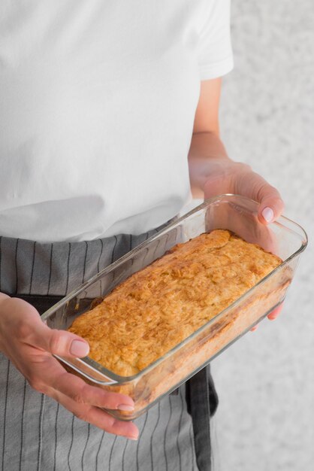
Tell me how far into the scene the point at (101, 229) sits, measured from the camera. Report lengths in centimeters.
Maybe 95.2 centimeters.
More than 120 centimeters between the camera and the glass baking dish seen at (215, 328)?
no
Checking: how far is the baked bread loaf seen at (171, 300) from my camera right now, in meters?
0.894 meters, roughly.
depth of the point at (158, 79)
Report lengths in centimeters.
It's roughly 92.3 centimeters from the lens.
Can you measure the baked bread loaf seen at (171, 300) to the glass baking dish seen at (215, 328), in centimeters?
About 5.2 centimeters, straight-line.
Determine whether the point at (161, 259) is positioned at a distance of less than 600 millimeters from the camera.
no
